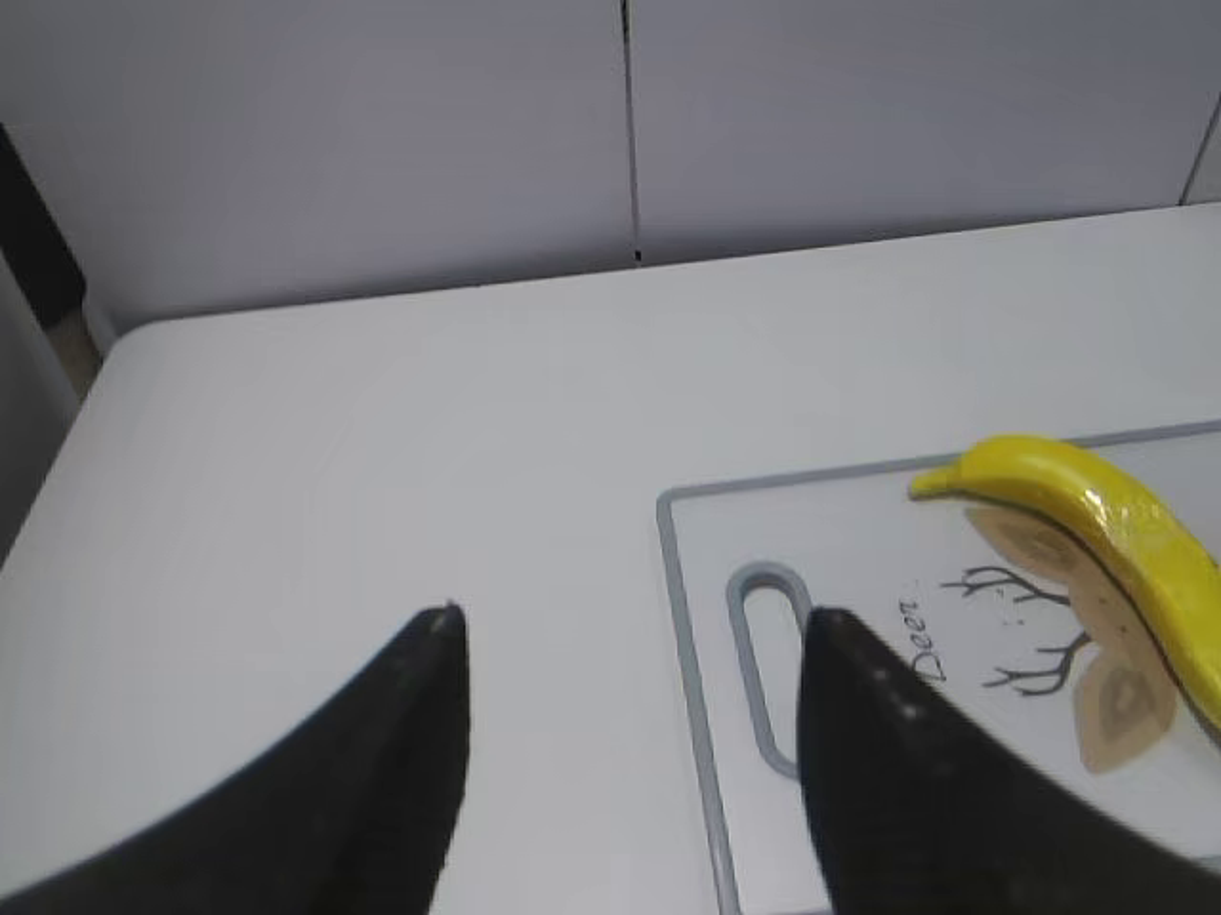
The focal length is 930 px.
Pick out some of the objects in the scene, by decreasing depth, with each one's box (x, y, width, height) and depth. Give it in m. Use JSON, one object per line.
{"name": "white cutting board", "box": [658, 423, 563, 492], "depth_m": 0.439}
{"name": "yellow banana", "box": [910, 435, 311, 297], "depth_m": 0.416}

